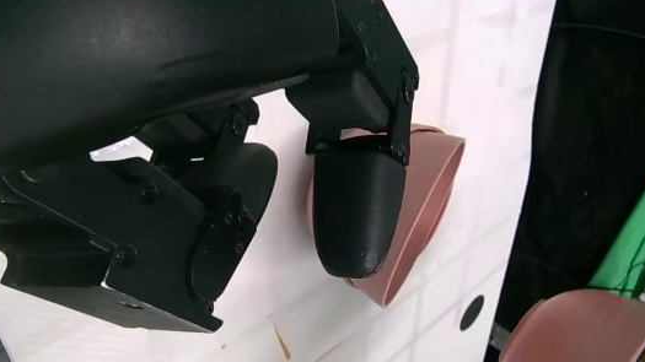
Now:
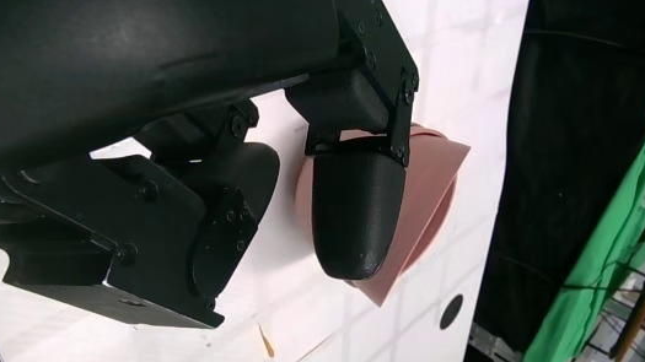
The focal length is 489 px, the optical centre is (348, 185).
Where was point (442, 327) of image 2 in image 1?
[463, 328]
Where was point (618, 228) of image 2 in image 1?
out of view
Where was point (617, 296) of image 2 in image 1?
[643, 297]
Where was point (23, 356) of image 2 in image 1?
[35, 357]
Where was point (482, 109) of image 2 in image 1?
[506, 106]
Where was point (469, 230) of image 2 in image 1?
[492, 229]
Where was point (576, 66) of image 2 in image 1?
[605, 61]
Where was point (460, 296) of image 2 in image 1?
[481, 297]
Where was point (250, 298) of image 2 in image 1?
[265, 299]
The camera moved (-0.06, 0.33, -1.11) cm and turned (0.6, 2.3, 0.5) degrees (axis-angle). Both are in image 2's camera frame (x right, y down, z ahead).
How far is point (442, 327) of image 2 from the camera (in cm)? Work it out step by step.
In image 1: (463, 328)
Lens distortion: small
Without the rotation = (463, 328) rotated by (-0.6, -2.3, -0.5) degrees = (444, 331)
Parallax in y = 331 - 327 = 4 px, too small to triangulate
Estimated depth: about 70.9 cm
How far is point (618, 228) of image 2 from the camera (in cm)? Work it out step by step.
In image 1: out of view, so can't triangulate
Estimated depth: about 94.5 cm
